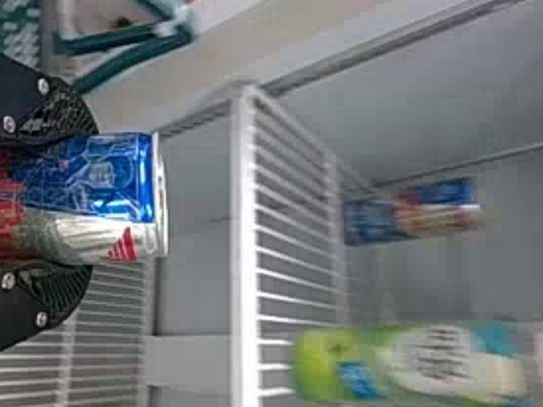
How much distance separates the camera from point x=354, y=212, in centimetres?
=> 46.4 centimetres
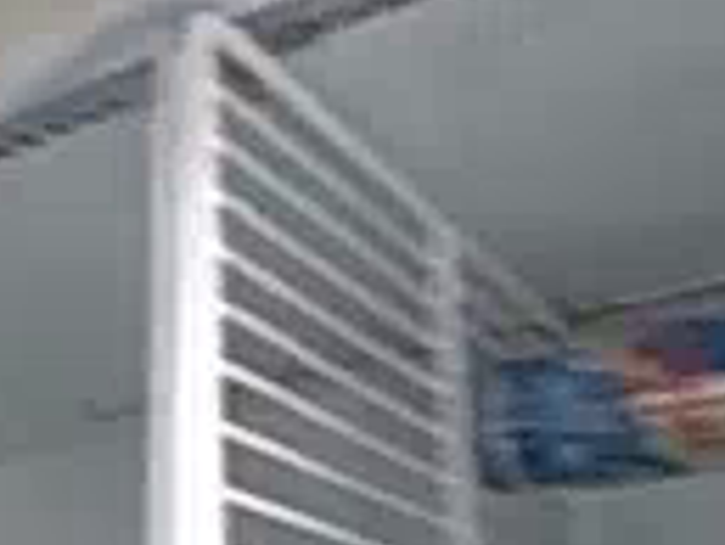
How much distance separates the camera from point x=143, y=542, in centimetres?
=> 71.1 centimetres
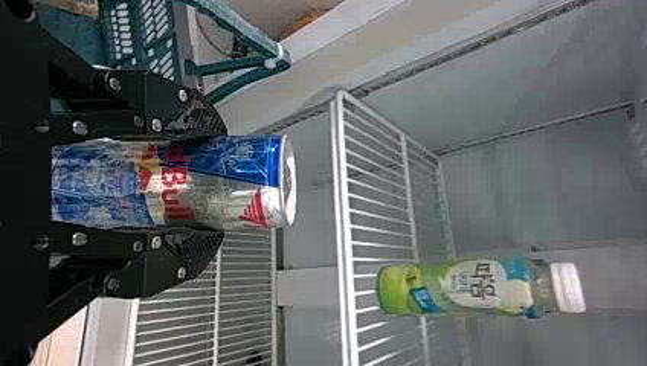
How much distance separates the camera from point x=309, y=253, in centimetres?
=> 80.6 centimetres
